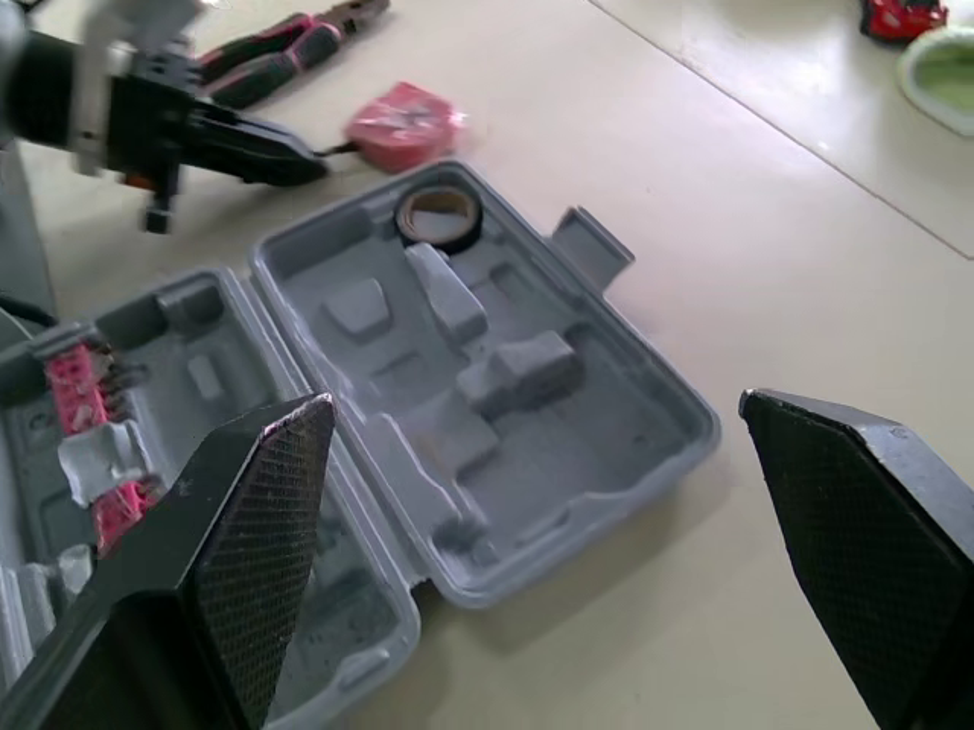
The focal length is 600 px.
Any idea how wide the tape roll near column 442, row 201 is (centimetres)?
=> 4.3 centimetres
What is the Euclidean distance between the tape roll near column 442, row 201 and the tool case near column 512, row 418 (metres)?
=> 0.125 metres
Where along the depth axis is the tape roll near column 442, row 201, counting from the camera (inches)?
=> 11.9 inches
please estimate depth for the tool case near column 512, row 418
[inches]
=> 9.5 inches
